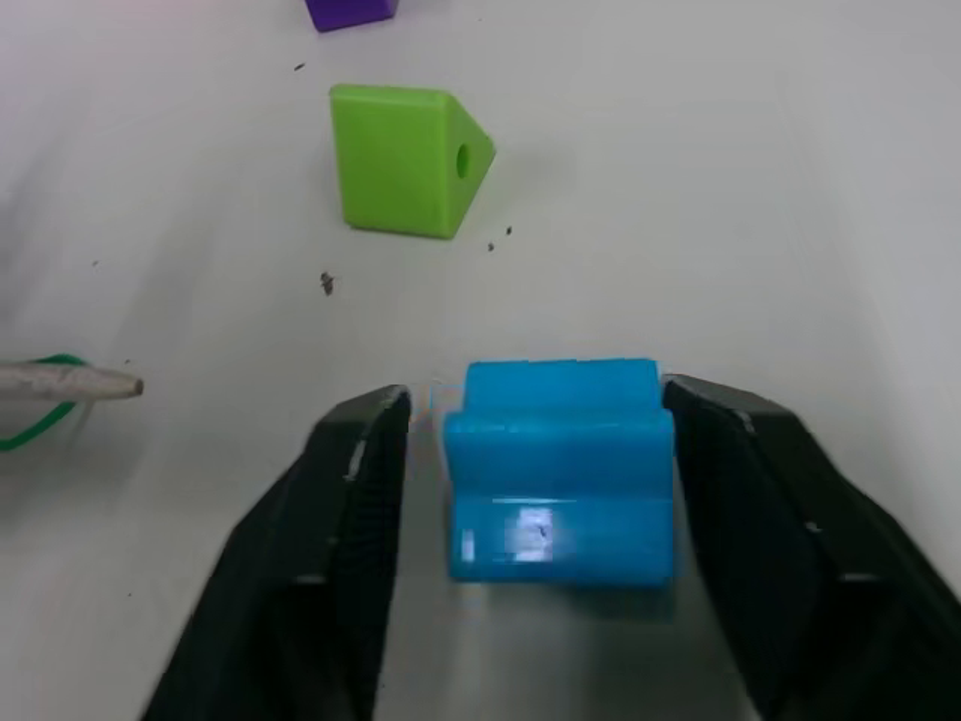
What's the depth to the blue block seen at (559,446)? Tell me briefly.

The camera sees the blue block seen at (559,446) at a depth of 8.2cm.

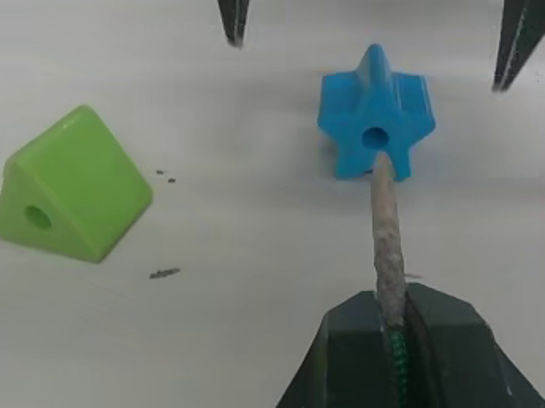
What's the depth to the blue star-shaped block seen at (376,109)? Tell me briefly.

The camera sees the blue star-shaped block seen at (376,109) at a depth of 17.4cm.

